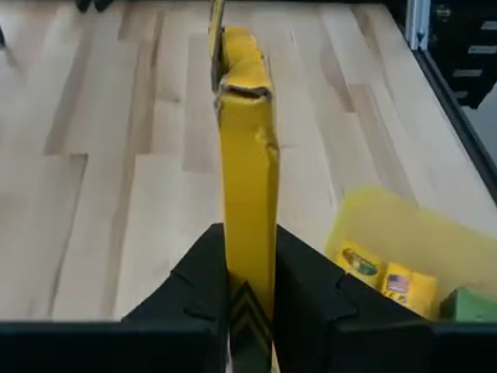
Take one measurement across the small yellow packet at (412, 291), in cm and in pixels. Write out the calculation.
Actual size ≈ 3.6 cm
Edge pixels: (384, 280), (433, 299)
Apparent size = sqrt((433 - 384)^2 + (299 - 280)^2) = 53 px
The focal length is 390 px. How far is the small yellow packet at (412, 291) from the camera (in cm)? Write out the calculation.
Depth = focal length * actual size / apparent size = 390 * 3.6 / 53 = 26.5 cm
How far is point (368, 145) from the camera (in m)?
0.38
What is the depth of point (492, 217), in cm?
33.2
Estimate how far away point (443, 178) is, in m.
0.36
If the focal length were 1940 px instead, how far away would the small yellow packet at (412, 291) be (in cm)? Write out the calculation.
Depth = focal length * actual size / apparent size = 1940 * 3.6 / 53 = 131.8 cm
